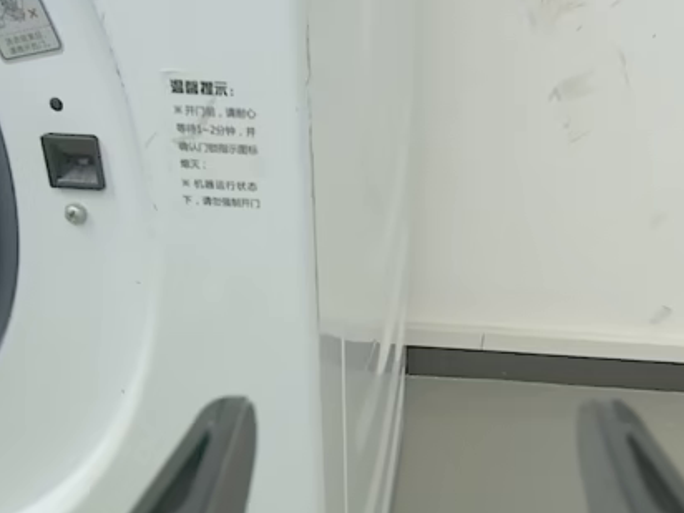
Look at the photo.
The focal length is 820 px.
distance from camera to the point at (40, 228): 366 mm
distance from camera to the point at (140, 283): 362 mm
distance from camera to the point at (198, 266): 337 mm
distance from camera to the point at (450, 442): 945 mm
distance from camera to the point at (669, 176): 898 mm
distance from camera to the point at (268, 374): 355 mm
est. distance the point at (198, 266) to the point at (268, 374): 56 mm
